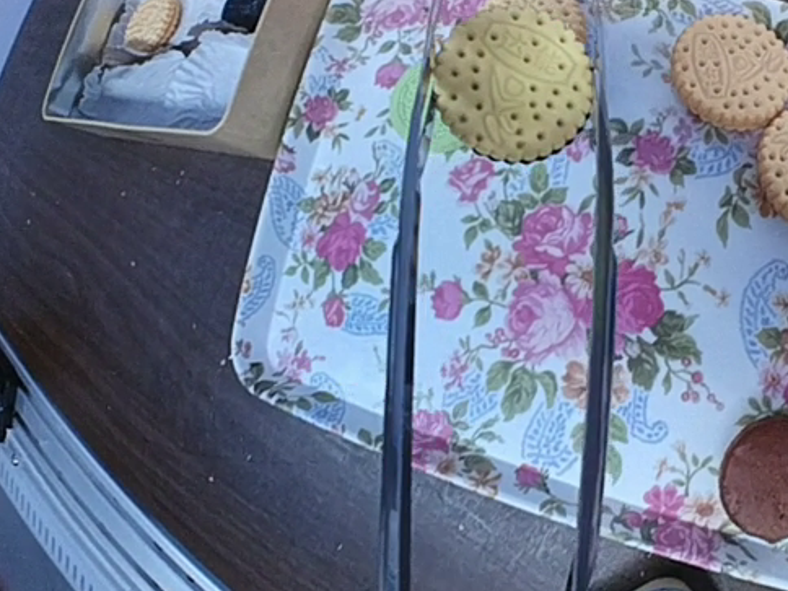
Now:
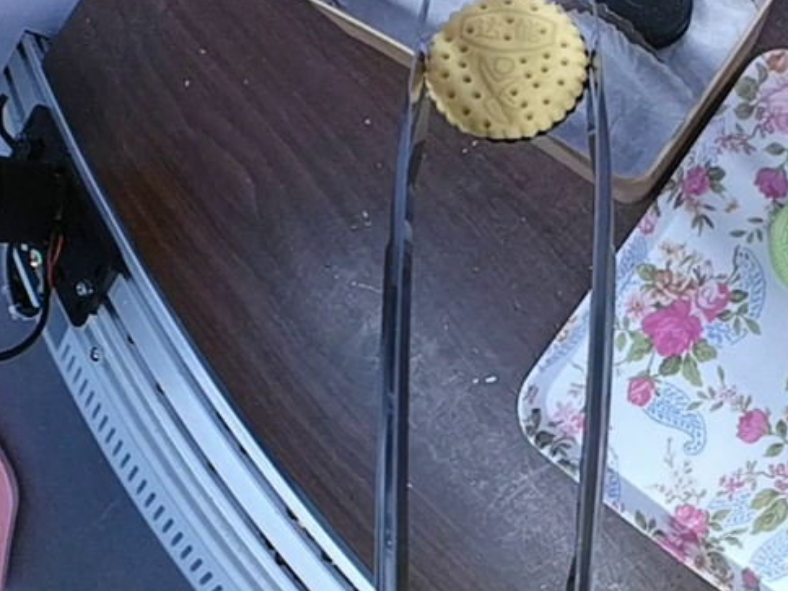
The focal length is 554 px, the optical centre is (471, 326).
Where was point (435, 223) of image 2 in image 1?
[171, 247]
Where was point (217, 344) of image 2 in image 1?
[78, 413]
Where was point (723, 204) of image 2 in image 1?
[353, 115]
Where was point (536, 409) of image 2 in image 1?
[256, 363]
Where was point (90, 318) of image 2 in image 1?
[8, 432]
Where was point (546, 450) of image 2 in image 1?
[264, 394]
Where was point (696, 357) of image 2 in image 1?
[368, 258]
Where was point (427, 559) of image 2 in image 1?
[246, 548]
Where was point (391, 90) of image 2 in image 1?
[132, 162]
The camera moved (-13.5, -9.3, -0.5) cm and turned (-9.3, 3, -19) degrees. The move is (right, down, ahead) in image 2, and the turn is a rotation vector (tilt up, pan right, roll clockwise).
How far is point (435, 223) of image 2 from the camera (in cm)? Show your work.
Same point in image 1: (171, 247)
Lens distortion: too large to triangulate
Depth ≈ 25.9 cm
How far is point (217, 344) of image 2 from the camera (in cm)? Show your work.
Same point in image 1: (78, 413)
Lens distortion: too large to triangulate
Depth ≈ 30.0 cm
